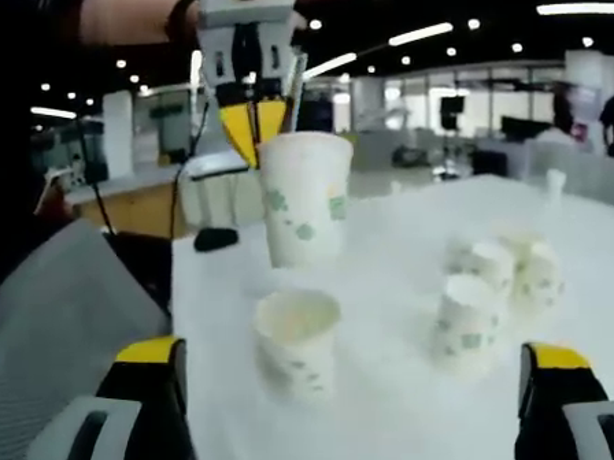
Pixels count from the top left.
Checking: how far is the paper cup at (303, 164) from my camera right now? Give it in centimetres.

17.7 centimetres

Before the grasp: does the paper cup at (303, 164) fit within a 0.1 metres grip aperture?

yes

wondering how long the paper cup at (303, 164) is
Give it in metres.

0.083 metres

